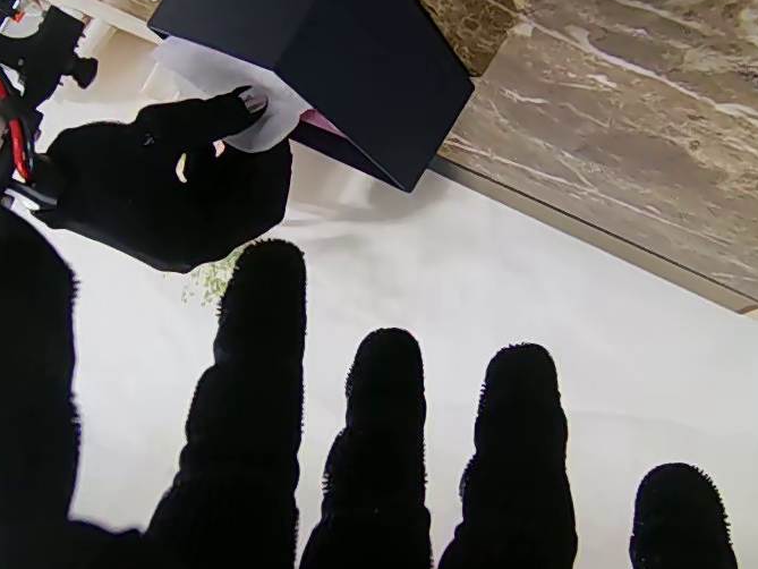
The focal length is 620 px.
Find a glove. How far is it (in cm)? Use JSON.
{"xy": [168, 217], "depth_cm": 33.3}
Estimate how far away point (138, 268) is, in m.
0.83
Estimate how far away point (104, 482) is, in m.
0.78
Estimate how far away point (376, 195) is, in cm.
69.8
